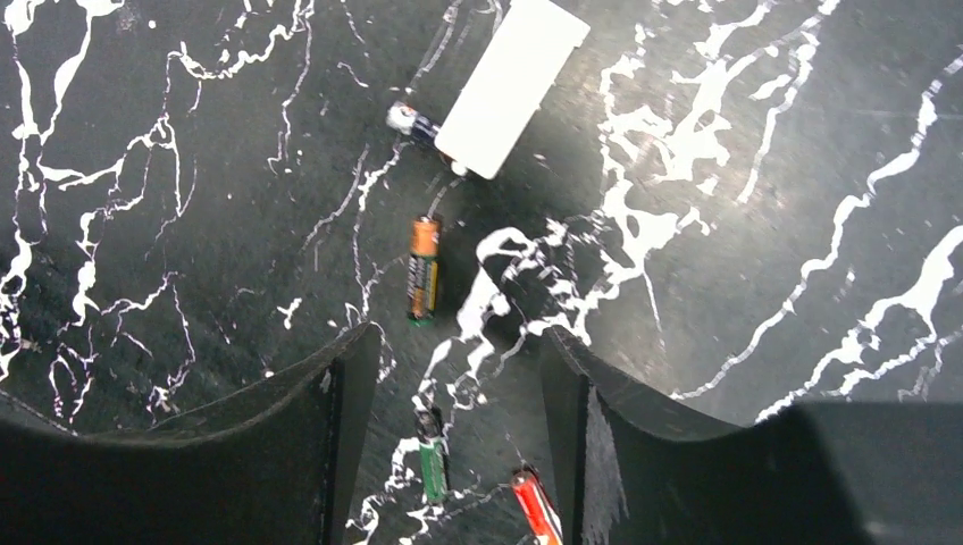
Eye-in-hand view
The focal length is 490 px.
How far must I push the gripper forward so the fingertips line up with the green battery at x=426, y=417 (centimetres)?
Around 0.8 cm.
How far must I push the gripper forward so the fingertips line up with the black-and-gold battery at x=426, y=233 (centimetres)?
Around 4.7 cm.
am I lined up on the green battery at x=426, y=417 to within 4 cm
No.
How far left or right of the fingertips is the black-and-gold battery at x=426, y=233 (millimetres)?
12 mm left.
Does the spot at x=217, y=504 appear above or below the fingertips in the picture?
Below.
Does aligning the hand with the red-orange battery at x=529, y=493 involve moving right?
Yes.
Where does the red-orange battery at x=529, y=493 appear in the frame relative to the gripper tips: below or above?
Below.
